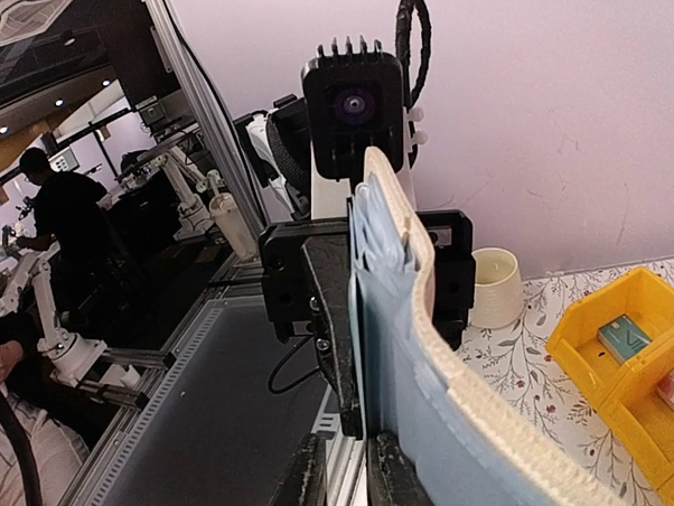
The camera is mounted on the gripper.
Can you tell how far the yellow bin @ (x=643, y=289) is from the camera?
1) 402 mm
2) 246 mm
1) 402 mm
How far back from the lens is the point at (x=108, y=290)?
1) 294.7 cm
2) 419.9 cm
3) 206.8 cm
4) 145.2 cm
1) 294.7 cm
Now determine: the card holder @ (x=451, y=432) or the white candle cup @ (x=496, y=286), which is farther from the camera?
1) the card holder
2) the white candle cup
2) the white candle cup
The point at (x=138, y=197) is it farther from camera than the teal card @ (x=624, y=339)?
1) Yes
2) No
1) Yes
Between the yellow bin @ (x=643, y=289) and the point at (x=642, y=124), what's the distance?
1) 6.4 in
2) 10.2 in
2) 10.2 in
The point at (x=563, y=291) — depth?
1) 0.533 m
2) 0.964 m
1) 0.533 m
